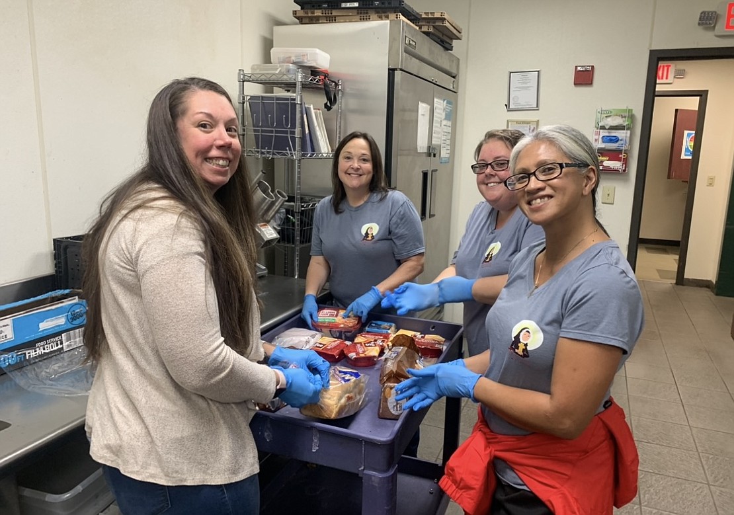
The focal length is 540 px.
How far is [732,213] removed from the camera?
17.9 feet

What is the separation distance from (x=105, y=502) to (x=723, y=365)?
158 inches

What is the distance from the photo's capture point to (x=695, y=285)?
6.09 m

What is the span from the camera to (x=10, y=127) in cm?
171

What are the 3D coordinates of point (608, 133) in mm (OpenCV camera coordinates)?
(1739, -890, 3887)

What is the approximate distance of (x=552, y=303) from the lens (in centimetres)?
113

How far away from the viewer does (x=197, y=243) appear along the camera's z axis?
0.98 m

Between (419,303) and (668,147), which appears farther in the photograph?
(668,147)

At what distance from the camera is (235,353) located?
3.48 feet

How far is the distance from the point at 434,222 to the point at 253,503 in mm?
2919

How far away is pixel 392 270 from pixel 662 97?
7155 millimetres

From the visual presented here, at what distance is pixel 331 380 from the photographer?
1.41m

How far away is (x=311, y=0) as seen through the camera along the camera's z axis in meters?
3.04

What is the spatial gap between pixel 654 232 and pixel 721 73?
8.94 feet

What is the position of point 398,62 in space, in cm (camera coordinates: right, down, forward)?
(17, -104, 288)

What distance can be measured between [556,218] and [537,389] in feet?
1.21

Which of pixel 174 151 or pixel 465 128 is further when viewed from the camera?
pixel 465 128

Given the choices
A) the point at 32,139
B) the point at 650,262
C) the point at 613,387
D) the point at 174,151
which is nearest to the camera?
the point at 174,151

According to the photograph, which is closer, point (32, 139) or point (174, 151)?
point (174, 151)

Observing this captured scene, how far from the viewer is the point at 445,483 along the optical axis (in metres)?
1.28

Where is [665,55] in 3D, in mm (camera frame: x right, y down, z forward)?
(2056, -1393, 3721)

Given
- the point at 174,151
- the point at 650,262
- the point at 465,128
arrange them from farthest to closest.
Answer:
the point at 650,262, the point at 465,128, the point at 174,151

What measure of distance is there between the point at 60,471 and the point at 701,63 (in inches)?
294
